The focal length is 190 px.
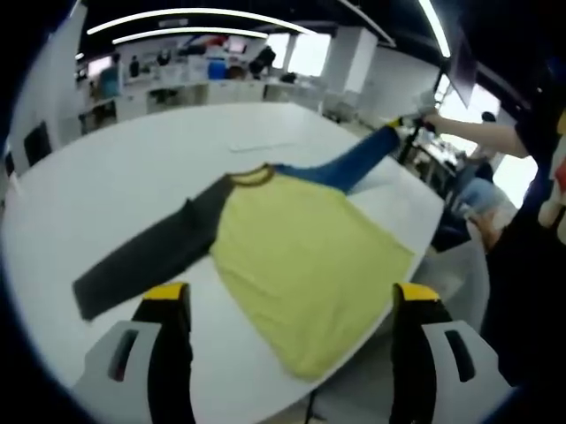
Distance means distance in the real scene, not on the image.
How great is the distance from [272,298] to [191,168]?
380 millimetres

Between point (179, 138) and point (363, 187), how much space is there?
2.104 feet

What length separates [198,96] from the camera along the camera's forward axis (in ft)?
7.05

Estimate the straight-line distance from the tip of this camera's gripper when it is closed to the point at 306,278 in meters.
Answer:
0.18

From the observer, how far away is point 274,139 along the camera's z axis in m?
0.67

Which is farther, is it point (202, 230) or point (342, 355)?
point (202, 230)

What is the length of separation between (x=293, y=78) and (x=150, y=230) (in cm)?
320.8

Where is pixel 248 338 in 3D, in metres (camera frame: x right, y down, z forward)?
(-0.056, 0.178, 0.203)

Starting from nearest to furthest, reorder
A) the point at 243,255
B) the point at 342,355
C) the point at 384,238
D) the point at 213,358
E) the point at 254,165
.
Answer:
the point at 213,358 < the point at 342,355 < the point at 243,255 < the point at 384,238 < the point at 254,165

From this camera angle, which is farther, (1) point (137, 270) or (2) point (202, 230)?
(2) point (202, 230)

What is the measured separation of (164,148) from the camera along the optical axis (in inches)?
18.94

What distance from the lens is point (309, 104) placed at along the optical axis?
2230 mm

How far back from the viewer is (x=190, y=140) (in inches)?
21.61

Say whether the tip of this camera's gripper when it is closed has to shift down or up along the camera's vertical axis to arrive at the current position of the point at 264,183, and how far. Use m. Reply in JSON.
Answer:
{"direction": "up", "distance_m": 0.107}

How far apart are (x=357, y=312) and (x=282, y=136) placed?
0.65 metres

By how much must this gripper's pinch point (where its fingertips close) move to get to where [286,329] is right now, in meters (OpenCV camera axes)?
(-0.003, 0.120, 0.098)

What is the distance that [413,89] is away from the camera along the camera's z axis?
10.399 ft

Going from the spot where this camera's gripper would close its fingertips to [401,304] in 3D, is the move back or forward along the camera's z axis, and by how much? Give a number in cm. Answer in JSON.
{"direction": "back", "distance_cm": 4.5}

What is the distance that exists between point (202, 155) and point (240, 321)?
457 mm

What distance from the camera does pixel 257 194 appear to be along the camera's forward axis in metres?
0.41

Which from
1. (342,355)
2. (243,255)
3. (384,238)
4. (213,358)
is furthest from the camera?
(384,238)

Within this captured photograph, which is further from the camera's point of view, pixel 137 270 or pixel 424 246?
pixel 424 246

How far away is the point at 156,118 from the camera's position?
2.145 ft

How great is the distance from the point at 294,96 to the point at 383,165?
181.3 centimetres

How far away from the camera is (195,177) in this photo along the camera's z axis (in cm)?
41.5

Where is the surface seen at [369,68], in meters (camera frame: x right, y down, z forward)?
(1.964, -3.423, 3.407)

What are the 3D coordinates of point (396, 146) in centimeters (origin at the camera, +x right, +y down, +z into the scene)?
(33.7, -19.1, 50.2)
